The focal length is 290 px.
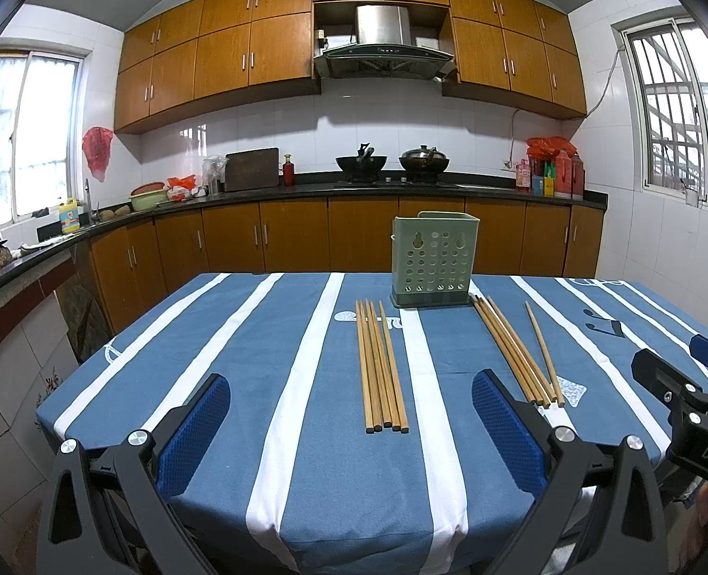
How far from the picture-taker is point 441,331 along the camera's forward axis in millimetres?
384

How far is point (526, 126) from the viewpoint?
176.5 cm

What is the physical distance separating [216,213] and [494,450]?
66.29 inches

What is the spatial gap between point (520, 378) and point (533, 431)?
0.243 metres

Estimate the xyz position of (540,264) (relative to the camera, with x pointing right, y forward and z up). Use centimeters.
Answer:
(119.3, 159.5, 15.2)

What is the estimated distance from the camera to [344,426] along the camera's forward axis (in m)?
0.235

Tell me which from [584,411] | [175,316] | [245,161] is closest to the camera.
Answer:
[584,411]

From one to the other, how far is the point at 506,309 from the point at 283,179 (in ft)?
6.159

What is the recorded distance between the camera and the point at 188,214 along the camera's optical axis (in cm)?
150.0

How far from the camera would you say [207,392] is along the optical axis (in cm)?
9.7

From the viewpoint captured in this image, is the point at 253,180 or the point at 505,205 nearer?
the point at 505,205

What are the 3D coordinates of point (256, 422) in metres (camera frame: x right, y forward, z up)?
(-0.089, 0.234, -0.122)

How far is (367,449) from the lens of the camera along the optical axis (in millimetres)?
210

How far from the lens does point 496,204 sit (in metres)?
1.477

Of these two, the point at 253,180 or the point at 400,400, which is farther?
the point at 253,180

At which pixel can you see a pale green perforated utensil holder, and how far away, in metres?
(435, 263), 0.432 metres

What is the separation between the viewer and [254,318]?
16.81 inches

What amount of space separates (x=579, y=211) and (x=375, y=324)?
188.1 centimetres
